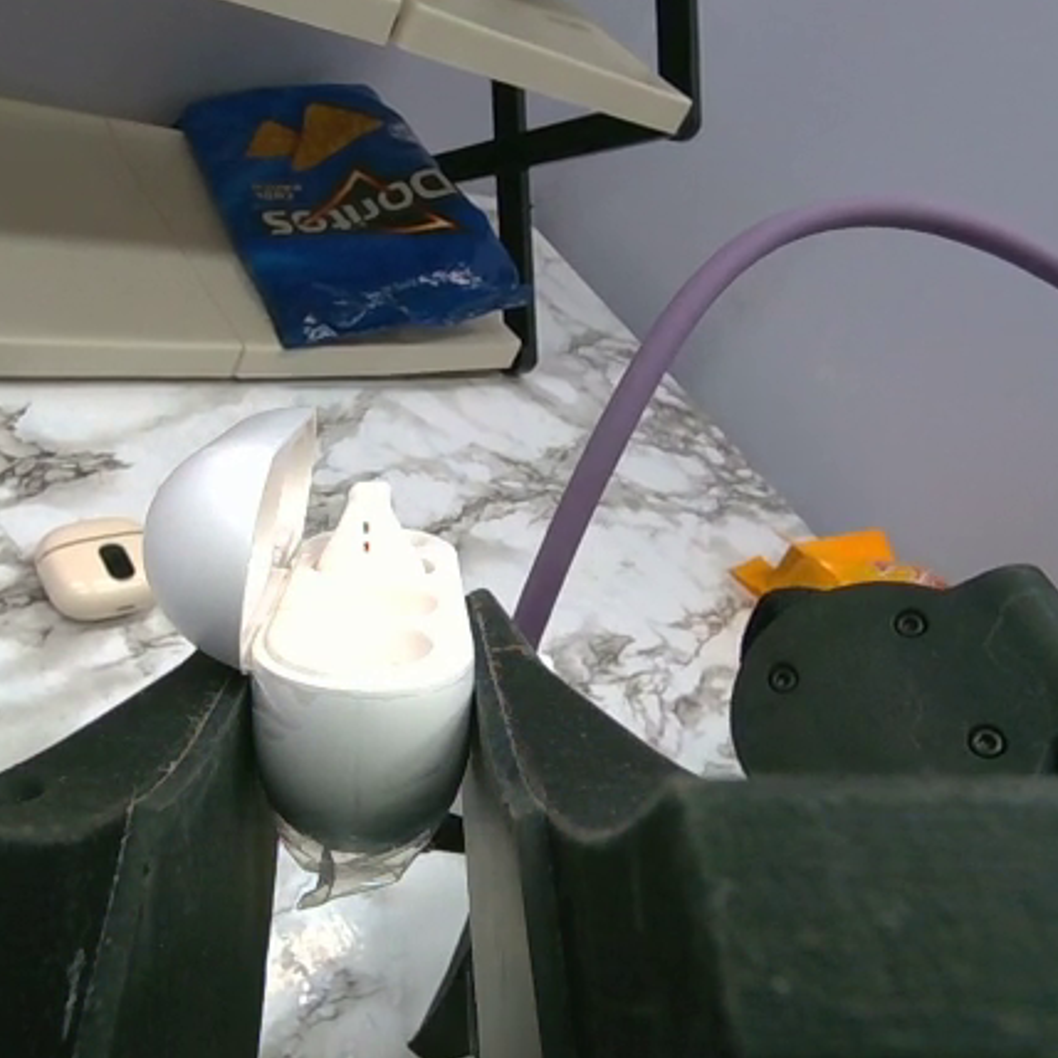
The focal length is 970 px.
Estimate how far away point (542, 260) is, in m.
0.936
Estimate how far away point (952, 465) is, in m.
0.758
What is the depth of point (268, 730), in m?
0.100
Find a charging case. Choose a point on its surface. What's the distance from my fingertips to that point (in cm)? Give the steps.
Where the fingertips would meet: at (375, 611), depth ≈ 14.9 cm
Charging case: at (352, 651), depth ≈ 10.1 cm
Forward = object depth - fingertip depth = 10.1 - 14.9 = -4.8 cm
Right of the fingertips ≈ 0.0 cm
Down from the fingertips ≈ -0.2 cm
Straight-line distance = √(forward² + right² + down²) = √((-4.8)² + 0.0² + (-0.2)²) = 4.8 cm
